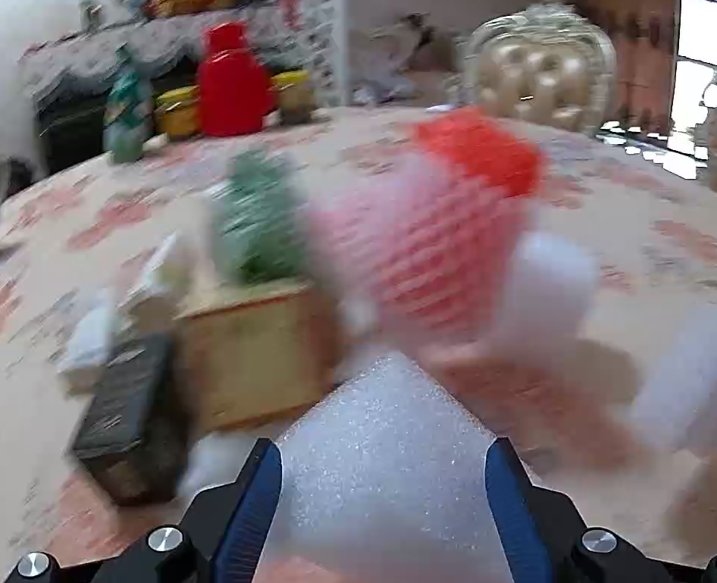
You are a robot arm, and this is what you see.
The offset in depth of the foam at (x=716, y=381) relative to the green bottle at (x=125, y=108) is -63.2cm.
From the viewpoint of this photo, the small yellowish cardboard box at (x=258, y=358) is 18.0cm away.
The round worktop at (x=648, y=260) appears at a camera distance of 37.6cm.
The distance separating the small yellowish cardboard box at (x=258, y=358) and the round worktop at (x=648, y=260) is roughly 37.0cm.
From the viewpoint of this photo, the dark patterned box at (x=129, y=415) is 18.0cm away.
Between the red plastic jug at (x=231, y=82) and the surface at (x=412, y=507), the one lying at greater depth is the red plastic jug at (x=231, y=82).
